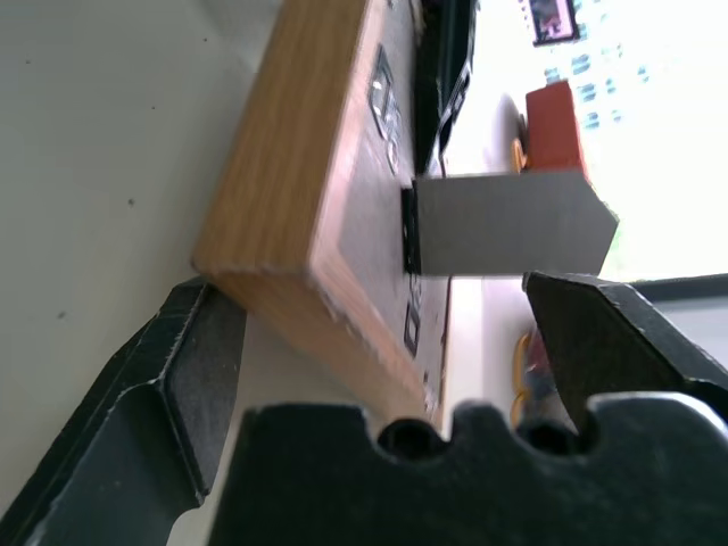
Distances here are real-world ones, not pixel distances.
[request] Report the point-to-point distance between the point at (175, 453) and the point at (587, 330).
[reply] About 7.0 cm, straight-line.
[request] Estimate the camera's range to the point at (255, 266).
[reply] It's about 7.2 cm away.
[request] Compute the depth of the point at (175, 453) in camera coordinates.
[reply] 6.5 cm from the camera.
[request] Give the depth of the point at (587, 330) relative to the camera.
[reply] Somewhere near 7.8 cm.
[request] I need the depth offset of the point at (41, 321) relative to the point at (176, 420), please.
[reply] Something like 2.9 cm.
[request] How far are the point at (255, 266) and the point at (684, 404) from each other?
[reply] Best guess: 6.0 cm.
[request] What's the distance to the point at (684, 404) from the camera position?
[reply] Somewhere near 5.1 cm.
[request] distance from camera to the point at (339, 419)?
[reply] Approximately 5.3 cm.
